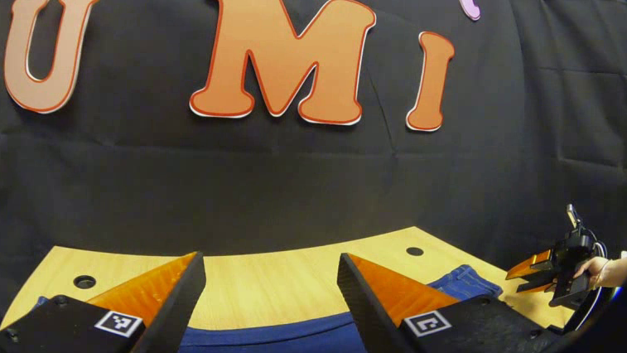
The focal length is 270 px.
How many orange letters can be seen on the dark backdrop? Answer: There are three orange letters on the backdrop.
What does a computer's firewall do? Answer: Filters network traffic to block unwanted connections
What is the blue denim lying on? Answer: The blue denim is lying on the wooden table.
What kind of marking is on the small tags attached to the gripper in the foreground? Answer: Black and white square marker patterns
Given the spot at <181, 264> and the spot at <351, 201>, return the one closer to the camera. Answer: The spot at <181, 264>
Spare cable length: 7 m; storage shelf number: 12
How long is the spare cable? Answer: The spare cable is 7 m long.
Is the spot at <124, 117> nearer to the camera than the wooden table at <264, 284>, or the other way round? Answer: The spot at <124, 117>
